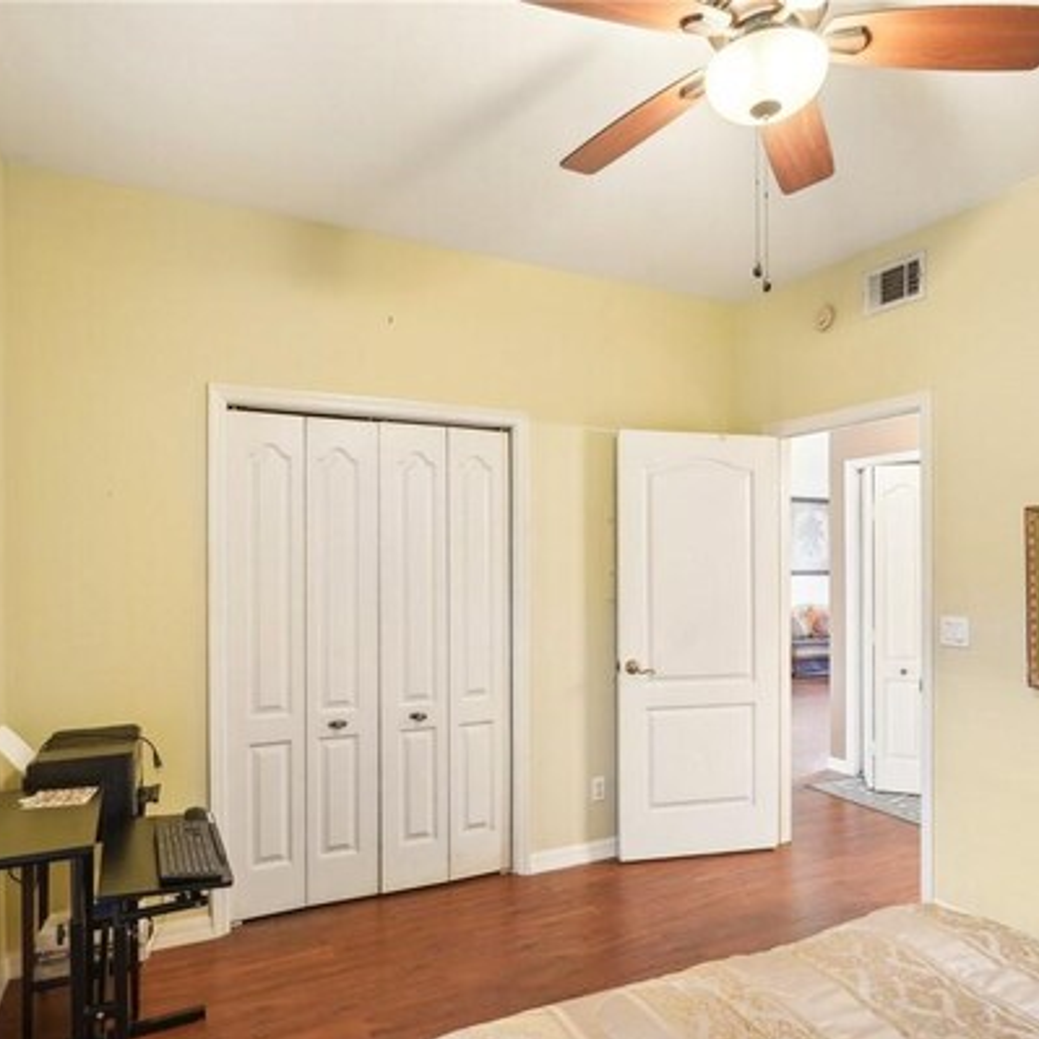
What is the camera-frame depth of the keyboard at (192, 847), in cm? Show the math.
Edge pixels: (153, 851), (226, 851)
Actual size across the view: about 19.4 cm
Size in the image = 226 - 153 = 73 px
Focal length: about 790 px
Depth = focal length * actual size / size in the image = 790 * 19.4 / 73 = 209.9 cm
